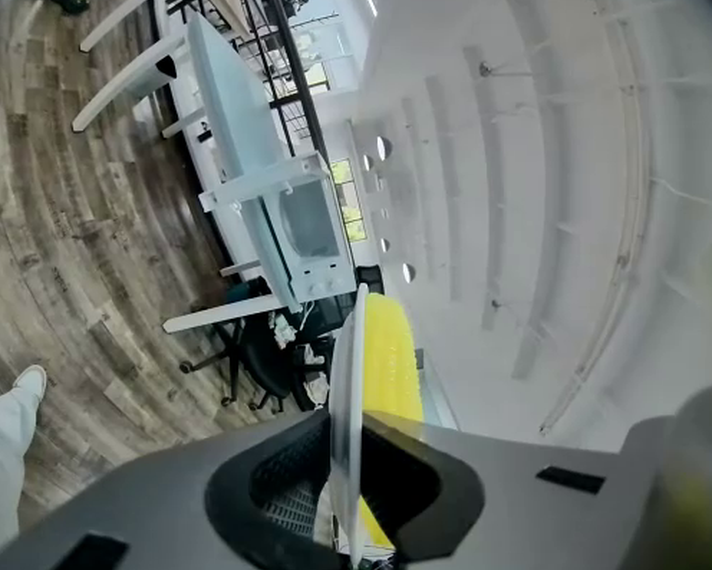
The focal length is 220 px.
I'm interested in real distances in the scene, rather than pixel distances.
Please determine how far apart the spot at pixel (204, 264) and the spot at pixel (187, 295) are. -> About 30 cm
I want to know how far the spot at pixel (187, 295) is from the camera. -> About 108 cm
What's the 3D distance the spot at pixel (208, 223) to the spot at pixel (345, 187)? -> About 606 cm
depth of the spot at pixel (345, 187) relative to the spot at pixel (198, 131), how much more -> About 555 cm
Quick one: depth of the spot at pixel (296, 322)? -> About 141 cm
